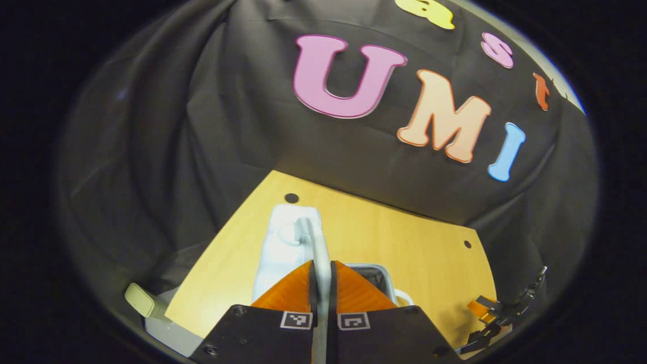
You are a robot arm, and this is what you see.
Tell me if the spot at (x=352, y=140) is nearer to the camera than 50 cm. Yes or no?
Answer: No.
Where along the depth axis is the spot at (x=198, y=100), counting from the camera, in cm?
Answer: 52.9 cm.
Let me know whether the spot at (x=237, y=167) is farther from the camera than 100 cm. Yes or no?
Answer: No.
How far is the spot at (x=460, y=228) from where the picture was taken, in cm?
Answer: 71.3 cm.
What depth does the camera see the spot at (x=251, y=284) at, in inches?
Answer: 13.9 in.
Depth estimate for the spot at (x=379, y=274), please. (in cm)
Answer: 40.4 cm.
